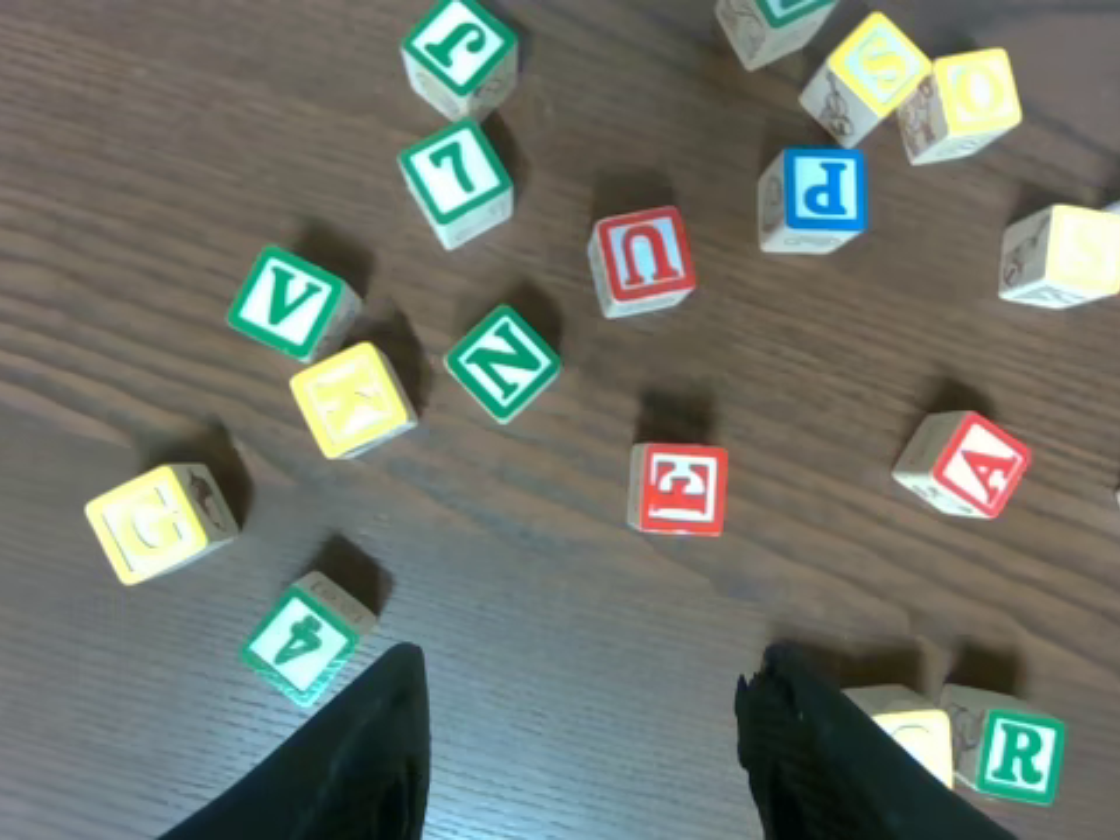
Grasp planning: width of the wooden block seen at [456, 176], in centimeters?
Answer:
3.1cm
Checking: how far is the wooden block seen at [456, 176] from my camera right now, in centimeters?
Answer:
25.8cm
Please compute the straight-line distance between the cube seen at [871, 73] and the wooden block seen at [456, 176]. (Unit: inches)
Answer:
6.1in
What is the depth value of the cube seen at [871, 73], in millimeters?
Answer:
273mm
